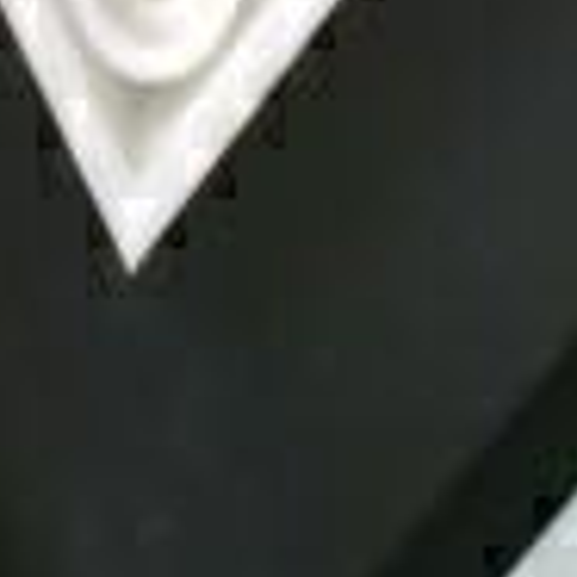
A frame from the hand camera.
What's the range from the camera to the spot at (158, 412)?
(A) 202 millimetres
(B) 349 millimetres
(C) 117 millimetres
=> (A) 202 millimetres
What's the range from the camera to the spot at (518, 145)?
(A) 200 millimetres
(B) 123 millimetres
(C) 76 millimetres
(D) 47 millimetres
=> (A) 200 millimetres
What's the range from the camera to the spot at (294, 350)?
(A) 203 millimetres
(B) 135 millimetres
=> (A) 203 millimetres
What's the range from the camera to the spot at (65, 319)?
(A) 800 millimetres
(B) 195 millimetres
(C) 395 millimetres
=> (B) 195 millimetres
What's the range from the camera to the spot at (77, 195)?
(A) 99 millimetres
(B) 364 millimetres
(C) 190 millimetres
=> (C) 190 millimetres
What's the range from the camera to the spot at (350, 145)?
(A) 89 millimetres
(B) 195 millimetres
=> (B) 195 millimetres
